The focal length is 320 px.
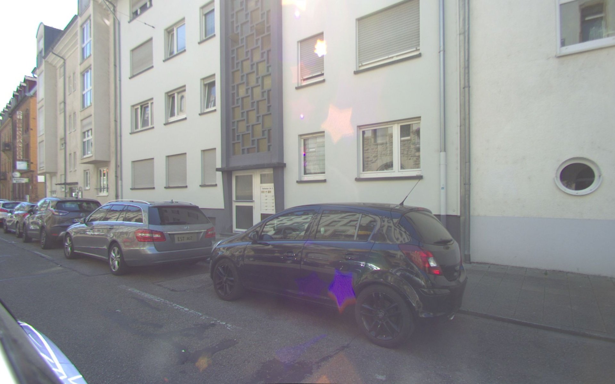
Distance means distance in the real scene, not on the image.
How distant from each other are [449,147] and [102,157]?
1802 centimetres

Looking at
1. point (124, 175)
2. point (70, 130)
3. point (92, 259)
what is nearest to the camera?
point (92, 259)

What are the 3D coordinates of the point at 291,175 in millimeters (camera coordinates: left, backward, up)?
(332, -9825, 461)

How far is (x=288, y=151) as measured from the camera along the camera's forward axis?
9899mm

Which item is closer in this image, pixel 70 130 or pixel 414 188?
pixel 414 188

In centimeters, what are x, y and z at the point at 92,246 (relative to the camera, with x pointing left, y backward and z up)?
(462, -702, -118)

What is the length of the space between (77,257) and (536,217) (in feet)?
34.1

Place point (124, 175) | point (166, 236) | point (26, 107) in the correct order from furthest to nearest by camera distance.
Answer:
point (26, 107) > point (124, 175) > point (166, 236)

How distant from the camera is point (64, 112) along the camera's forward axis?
24.0m

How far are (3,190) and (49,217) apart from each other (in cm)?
5134

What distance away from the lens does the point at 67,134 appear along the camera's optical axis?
78.8 ft

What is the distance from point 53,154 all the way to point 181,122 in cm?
1916

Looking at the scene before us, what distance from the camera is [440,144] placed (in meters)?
7.15

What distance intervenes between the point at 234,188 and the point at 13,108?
4623cm

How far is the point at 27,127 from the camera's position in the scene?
34.6 m

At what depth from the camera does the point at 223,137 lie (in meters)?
11.5

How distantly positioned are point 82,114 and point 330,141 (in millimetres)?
17405

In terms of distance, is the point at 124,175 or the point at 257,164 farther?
the point at 124,175

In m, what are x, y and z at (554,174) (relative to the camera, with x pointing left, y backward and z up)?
(-4.69, -5.95, 0.30)

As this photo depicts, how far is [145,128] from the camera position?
713 inches

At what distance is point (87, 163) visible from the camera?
59.9ft

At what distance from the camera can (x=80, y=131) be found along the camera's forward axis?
19179mm

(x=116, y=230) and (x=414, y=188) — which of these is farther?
(x=414, y=188)
